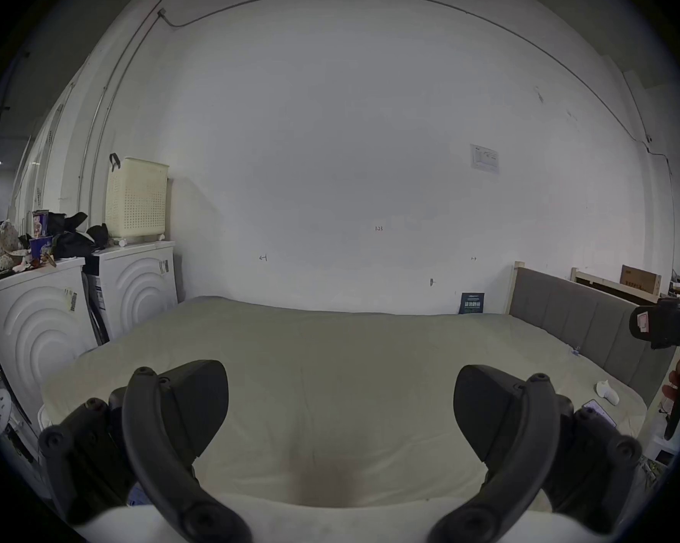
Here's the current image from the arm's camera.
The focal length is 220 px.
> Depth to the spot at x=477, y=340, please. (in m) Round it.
0.83
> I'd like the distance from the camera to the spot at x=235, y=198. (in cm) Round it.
114
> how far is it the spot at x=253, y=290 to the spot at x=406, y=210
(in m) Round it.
0.99
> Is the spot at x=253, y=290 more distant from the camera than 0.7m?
Yep
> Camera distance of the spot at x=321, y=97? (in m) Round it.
1.01
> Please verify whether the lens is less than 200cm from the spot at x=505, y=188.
Yep
